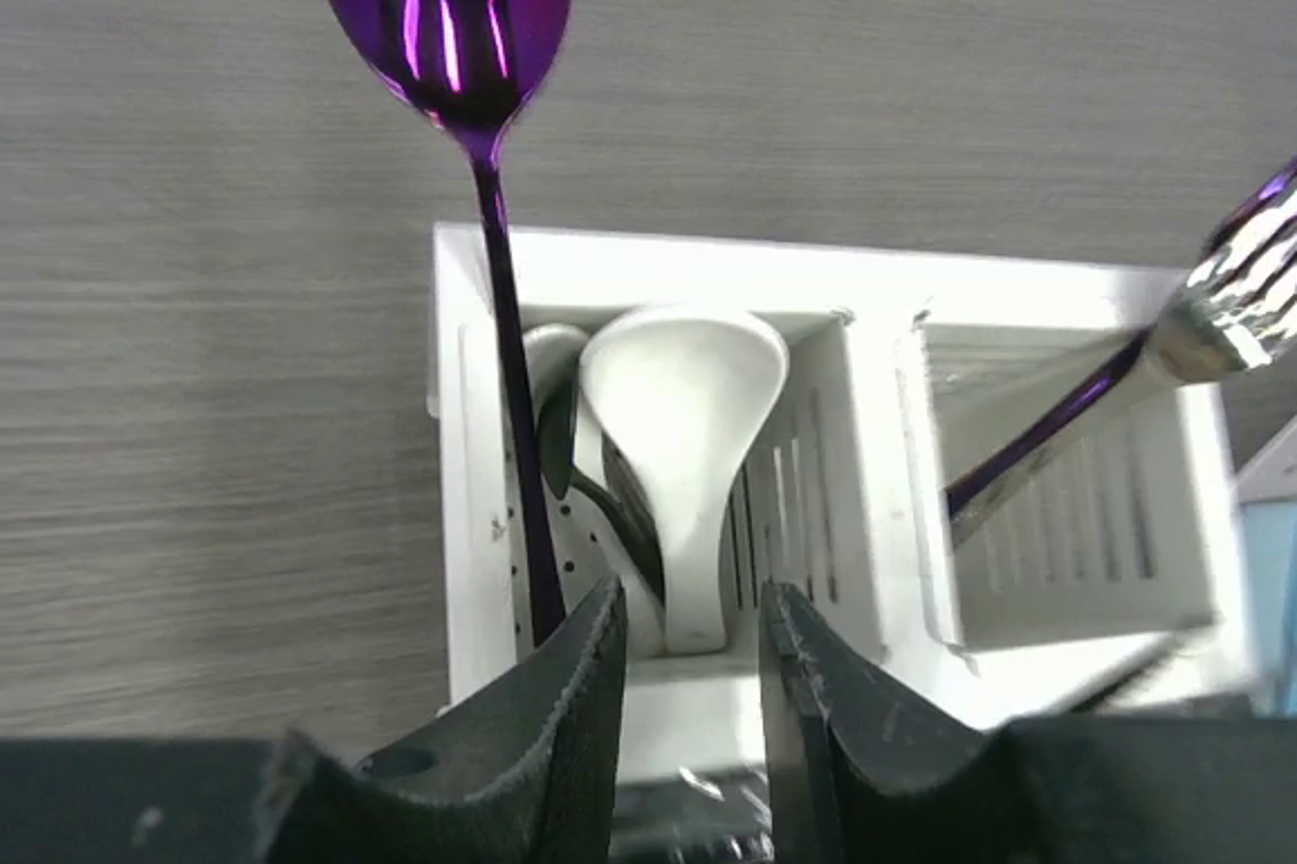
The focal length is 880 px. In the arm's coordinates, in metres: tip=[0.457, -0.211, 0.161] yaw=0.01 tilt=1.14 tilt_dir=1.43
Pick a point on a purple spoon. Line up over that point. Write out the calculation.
Purple spoon: pixel (456, 25)
Spot straight below the gripper: (562, 647)
Offset right in the image ≈ -0.046 m
Offset up in the image ≈ 0.083 m
Image right, in the arm's axes = (cos(yaw), sin(yaw)) = (cos(0.01), sin(0.01)) = (1.000, 0.010)
Image up, in the arm's axes = (-sin(yaw), cos(yaw)) = (-0.010, 1.000)
Move = offset right * image right + offset up * image up = -0.046 * (1.000, 0.010) + 0.083 * (-0.010, 1.000) = (-0.047, 0.083) m
Target = tip + move = (0.457, -0.211) + (-0.047, 0.083) = (0.410, -0.128) m
Length of the move = sqrt((-0.047)^2 + 0.083^2) = 0.095 m
Lined up to begin with (within 0.02 m)? 0.095 >= 0.02, so no
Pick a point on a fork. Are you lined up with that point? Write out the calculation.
Fork: pixel (1280, 261)
Spot straight below the gripper: (562, 647)
Offset right in the image ≈ 0.132 m
Offset up in the image ≈ 0.078 m
Image right, in the arm's axes = (cos(yaw), sin(yaw)) = (cos(0.01), sin(0.01)) = (1.000, 0.010)
Image up, in the arm's axes = (-sin(yaw), cos(yaw)) = (-0.010, 1.000)
Move = offset right * image right + offset up * image up = 0.132 * (1.000, 0.010) + 0.078 * (-0.010, 1.000) = (0.131, 0.079) m
Target = tip + move = (0.457, -0.211) + (0.131, 0.079) = (0.588, -0.132) m
Length of the move = sqrt(0.131^2 + 0.079^2) = 0.153 m
Lined up (within 0.02 m)? 0.153 >= 0.02, so no
